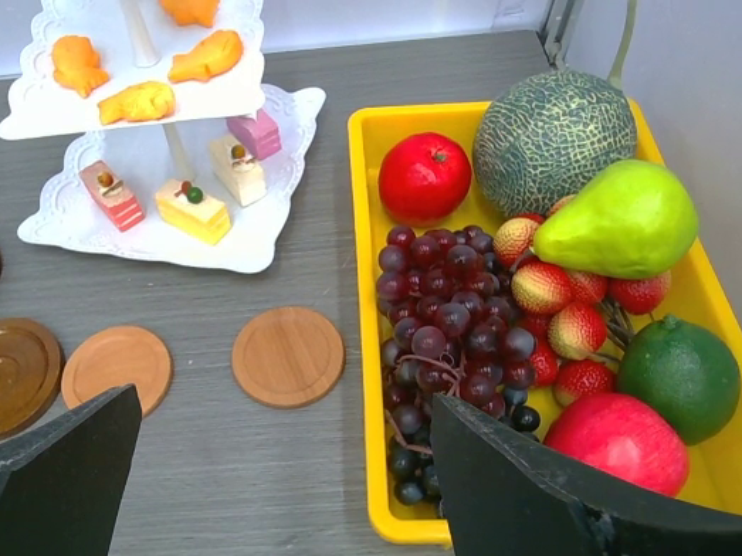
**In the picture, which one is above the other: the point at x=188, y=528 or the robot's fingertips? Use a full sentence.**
The robot's fingertips appear above the point at x=188, y=528 in the picture.

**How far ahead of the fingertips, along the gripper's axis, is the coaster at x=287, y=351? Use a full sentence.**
Depth-wise, along the approach, the coaster at x=287, y=351 lies in front of the fingers by 19.4 cm.

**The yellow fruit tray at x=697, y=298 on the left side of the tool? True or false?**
False

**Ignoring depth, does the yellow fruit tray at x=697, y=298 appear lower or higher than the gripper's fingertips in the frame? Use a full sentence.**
The yellow fruit tray at x=697, y=298 is higher in the frame.

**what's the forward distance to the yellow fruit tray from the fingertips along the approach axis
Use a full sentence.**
Moving straight along its axis, the tool tip reaches the level of the yellow fruit tray after 18.4 cm.

